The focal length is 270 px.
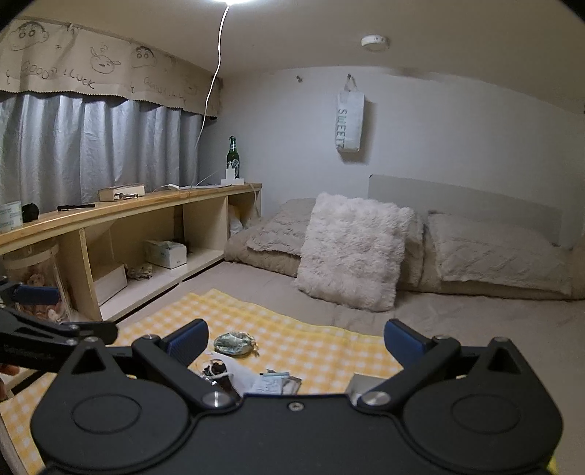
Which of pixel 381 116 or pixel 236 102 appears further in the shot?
pixel 236 102

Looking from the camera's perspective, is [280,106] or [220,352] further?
[280,106]

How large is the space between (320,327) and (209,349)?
304 millimetres

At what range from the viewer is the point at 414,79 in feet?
3.422

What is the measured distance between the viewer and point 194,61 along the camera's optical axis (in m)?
1.013

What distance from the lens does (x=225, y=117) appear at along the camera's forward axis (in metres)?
1.363

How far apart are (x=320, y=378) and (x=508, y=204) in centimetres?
125.5

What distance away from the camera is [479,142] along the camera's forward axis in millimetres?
1037

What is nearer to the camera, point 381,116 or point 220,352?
point 220,352

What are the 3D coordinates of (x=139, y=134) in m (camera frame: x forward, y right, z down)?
(0.929, -0.672, -0.507)

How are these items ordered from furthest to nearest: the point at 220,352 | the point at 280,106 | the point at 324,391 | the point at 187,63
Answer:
1. the point at 280,106
2. the point at 187,63
3. the point at 220,352
4. the point at 324,391

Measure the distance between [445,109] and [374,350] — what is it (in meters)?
1.152

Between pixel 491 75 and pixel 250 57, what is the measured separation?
1.170m

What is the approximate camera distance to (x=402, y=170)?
3.937ft

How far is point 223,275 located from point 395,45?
118.1 cm

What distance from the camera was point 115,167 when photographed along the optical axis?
2.728 feet

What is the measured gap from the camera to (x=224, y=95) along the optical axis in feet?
4.360

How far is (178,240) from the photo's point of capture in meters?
1.191

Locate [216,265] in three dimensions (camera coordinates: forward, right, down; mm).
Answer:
(1093, -338, 47)

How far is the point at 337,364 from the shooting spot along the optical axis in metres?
0.586

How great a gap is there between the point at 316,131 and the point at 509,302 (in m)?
1.172

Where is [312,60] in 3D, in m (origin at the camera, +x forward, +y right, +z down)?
(1.077, 0.069, -0.941)

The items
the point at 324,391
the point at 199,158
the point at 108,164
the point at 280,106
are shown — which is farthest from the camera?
the point at 199,158
